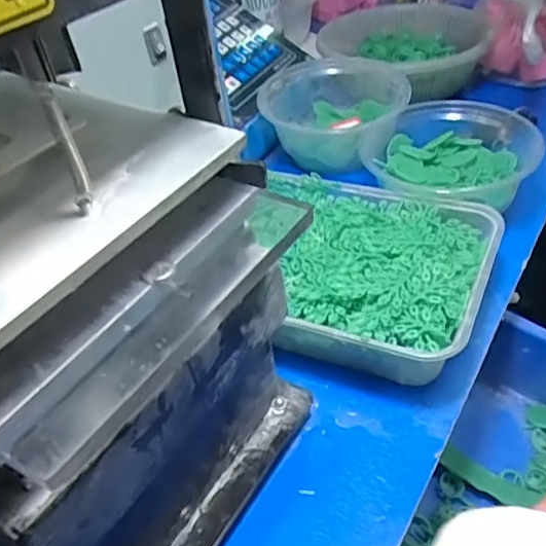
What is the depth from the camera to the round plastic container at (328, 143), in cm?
54.1
